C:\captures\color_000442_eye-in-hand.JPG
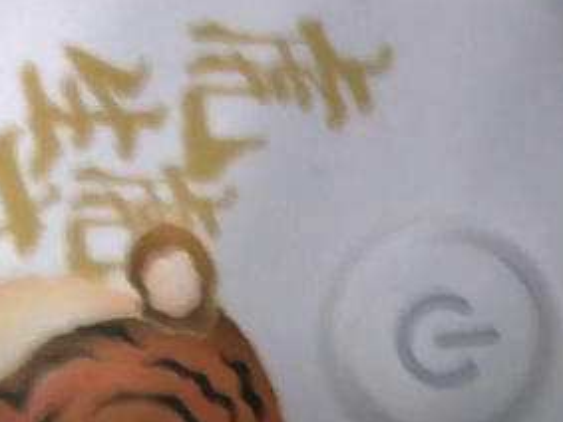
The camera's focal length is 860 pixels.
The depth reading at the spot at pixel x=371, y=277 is 55mm.
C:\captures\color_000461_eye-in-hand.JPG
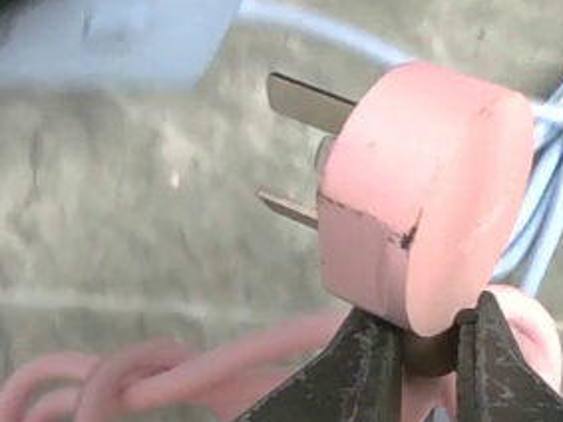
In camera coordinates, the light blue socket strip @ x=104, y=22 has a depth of 249mm.
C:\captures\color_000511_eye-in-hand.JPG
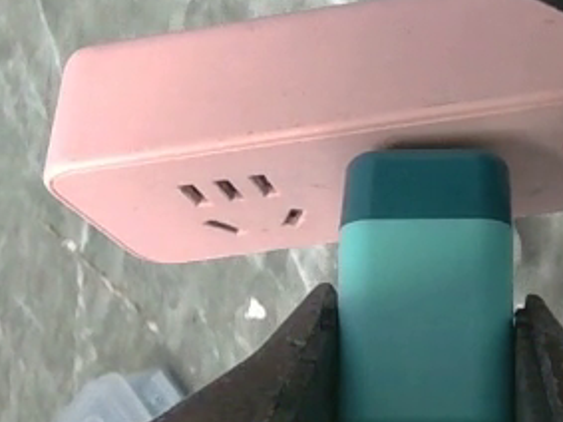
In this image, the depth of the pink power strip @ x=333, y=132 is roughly 126mm.
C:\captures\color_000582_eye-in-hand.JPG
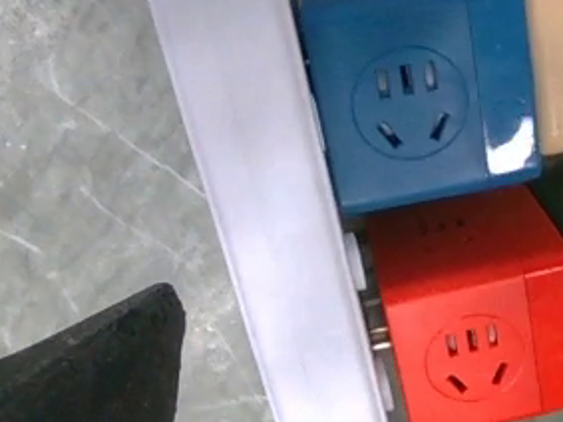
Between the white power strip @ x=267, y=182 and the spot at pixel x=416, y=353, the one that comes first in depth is the white power strip @ x=267, y=182.
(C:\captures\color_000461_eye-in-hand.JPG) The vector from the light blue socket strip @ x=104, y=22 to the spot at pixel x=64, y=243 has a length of 95mm.
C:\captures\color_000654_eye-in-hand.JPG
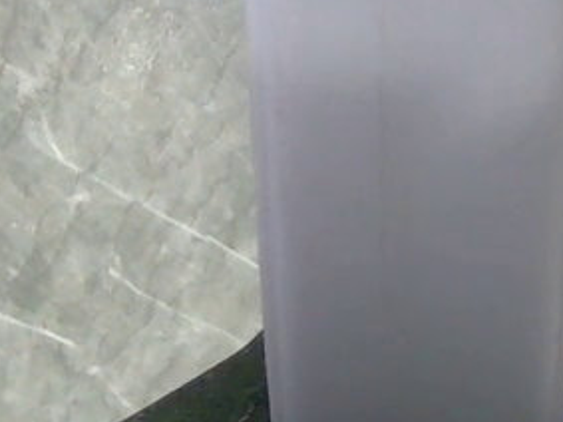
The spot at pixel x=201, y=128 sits 213mm from the camera.
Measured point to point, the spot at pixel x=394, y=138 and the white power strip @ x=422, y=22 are 10mm apart.
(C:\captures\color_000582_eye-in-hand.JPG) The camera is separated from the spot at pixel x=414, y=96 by 227mm.
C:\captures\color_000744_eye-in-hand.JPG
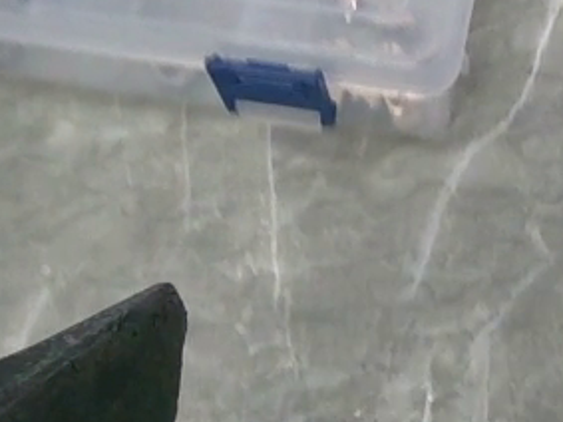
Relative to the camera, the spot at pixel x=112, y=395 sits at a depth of 126mm.
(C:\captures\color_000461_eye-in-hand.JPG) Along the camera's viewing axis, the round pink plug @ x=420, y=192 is 105mm out.
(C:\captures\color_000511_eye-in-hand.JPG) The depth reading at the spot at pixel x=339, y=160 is 132mm.
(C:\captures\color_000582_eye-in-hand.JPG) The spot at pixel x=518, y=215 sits 273mm from the camera.
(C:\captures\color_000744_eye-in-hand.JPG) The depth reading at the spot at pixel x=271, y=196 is 235mm.
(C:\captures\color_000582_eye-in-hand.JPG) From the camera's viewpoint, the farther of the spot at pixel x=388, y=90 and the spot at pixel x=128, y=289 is the spot at pixel x=128, y=289.
